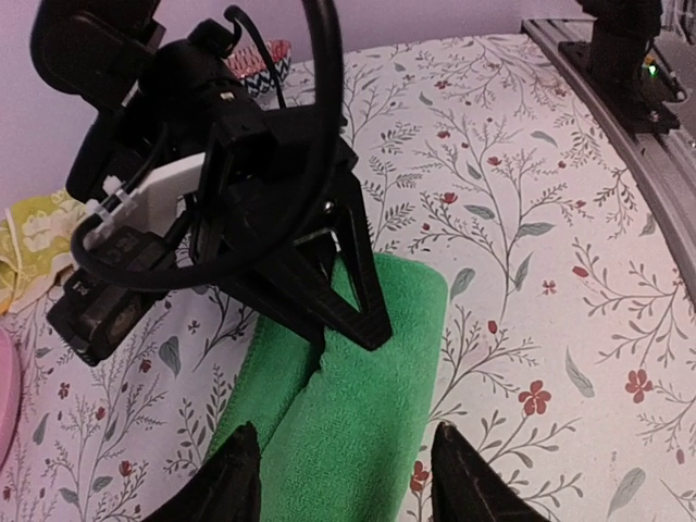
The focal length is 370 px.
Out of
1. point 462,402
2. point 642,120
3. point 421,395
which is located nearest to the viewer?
point 421,395

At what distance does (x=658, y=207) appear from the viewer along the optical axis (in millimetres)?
209

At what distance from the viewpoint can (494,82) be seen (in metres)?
0.352

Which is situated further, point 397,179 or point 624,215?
point 397,179

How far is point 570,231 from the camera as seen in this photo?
0.220m

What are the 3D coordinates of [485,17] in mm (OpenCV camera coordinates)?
(214, -363, 459)

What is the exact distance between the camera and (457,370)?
188 mm

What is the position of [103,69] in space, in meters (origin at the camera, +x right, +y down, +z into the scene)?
(-0.112, -0.086, 0.132)

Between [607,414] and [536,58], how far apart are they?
1.337 feet

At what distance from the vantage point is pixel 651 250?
192 mm

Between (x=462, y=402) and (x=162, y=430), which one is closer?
(x=462, y=402)

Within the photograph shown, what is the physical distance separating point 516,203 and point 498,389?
0.135m

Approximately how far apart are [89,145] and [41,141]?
1.435 ft

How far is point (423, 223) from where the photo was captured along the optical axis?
255mm

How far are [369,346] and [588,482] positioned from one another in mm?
133

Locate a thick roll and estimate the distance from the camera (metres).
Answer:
(364, 402), 0.132 metres

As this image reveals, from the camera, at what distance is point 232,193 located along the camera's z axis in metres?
0.140

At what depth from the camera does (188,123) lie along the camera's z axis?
165 mm

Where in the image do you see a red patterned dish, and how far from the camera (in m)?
[282, 52], 0.412 m
